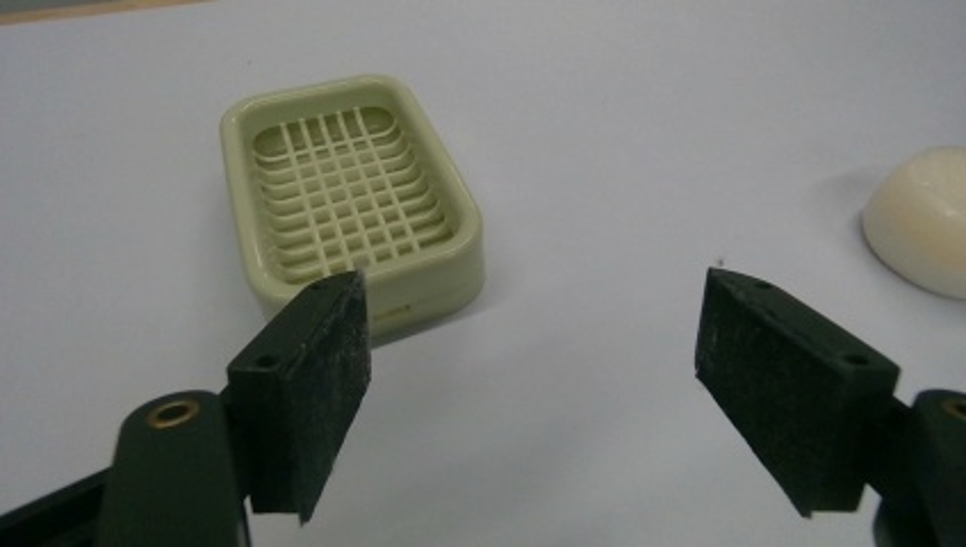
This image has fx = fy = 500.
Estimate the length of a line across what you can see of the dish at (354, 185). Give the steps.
Actual span ≈ 8.2 cm
Opposite edges: (239, 235), (465, 190)
Span in pixels = √((465 - 239)² + (235 - 190)²) = 230 px
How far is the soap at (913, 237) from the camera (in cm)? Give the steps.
Actual span ≈ 5.3 cm
Opposite edges: (913, 158), (913, 281)
Span in pixels = 281 - 158 = 123 px
Depth = focal length · actual span / span in pixels = 500 · 5.3 / 123 = 21.5 cm
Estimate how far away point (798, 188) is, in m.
0.245
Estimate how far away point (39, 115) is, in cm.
26.0
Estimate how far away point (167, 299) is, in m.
0.194
